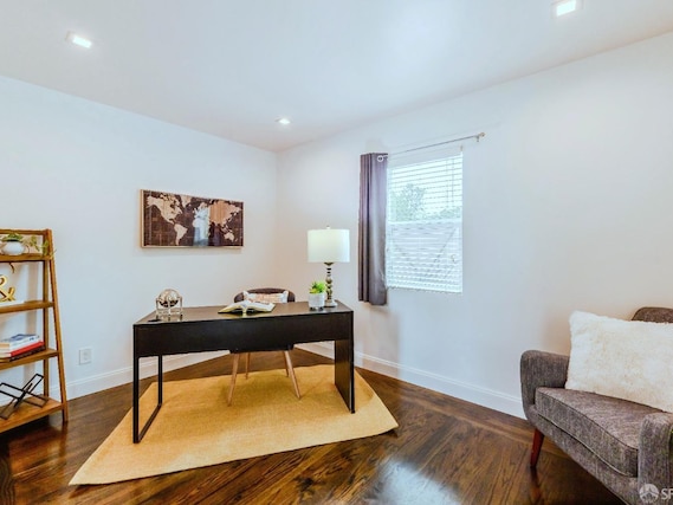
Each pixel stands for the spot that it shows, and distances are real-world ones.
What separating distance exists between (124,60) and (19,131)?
1.05m

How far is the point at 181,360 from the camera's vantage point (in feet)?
10.9

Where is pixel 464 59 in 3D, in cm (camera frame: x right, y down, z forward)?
(83, -125, 210)

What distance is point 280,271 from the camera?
414 centimetres

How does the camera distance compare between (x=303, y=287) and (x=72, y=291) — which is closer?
(x=72, y=291)

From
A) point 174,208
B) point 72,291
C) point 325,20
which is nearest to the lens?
point 325,20

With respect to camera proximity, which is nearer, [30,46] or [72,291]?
[30,46]

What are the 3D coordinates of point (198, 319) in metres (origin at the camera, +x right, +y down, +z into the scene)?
(-0.89, 0.43, 2.11)

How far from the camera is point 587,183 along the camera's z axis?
2073 mm

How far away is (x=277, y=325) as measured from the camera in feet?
7.34

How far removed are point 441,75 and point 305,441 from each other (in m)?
2.62

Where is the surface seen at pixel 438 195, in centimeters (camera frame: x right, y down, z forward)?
(87, -48, 275)

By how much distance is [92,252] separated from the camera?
109 inches

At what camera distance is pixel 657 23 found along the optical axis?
1.74 m

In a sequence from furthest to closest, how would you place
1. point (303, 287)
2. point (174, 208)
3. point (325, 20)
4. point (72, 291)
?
point (303, 287)
point (174, 208)
point (72, 291)
point (325, 20)

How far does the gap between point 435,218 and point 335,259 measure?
964 millimetres

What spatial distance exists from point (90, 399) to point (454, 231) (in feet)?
10.6

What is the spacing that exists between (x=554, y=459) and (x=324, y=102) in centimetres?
294

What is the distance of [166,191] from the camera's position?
10.5ft

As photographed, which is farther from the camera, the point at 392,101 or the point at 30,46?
the point at 392,101

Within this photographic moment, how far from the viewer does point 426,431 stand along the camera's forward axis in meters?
2.15

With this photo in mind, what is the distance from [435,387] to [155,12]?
3142mm

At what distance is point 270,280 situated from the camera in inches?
165
